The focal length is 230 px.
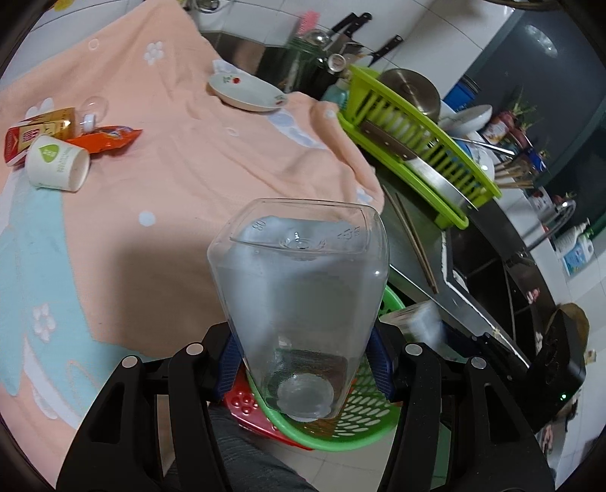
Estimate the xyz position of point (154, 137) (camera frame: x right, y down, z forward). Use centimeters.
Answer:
(-22.3, -15.9, 26.7)

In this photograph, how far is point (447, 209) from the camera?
44.0 centimetres

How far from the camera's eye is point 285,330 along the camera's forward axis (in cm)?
8.4

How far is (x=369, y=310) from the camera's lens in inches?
2.97

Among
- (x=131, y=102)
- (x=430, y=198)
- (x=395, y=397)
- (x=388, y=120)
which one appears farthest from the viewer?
(x=430, y=198)

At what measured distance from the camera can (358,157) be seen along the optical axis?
0.408m

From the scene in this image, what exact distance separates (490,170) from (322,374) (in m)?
0.536

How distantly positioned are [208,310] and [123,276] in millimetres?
92

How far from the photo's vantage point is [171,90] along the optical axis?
30.6 cm

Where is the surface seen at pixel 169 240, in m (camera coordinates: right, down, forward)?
(-0.140, -0.004, 0.212)

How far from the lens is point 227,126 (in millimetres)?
344

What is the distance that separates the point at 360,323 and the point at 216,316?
16.1cm

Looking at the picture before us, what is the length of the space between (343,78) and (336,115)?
0.163 meters

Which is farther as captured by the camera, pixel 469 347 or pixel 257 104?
pixel 257 104

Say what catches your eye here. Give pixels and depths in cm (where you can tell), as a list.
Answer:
- crumpled orange snack wrapper [110, 137]
- yellow-and-green label [49, 153]
- red-and-gold packet [35, 133]
- red flower motif [236, 80]: 44.3 cm

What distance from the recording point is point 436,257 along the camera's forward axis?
0.424 meters

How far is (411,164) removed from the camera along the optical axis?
423 mm

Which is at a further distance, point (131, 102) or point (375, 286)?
point (131, 102)
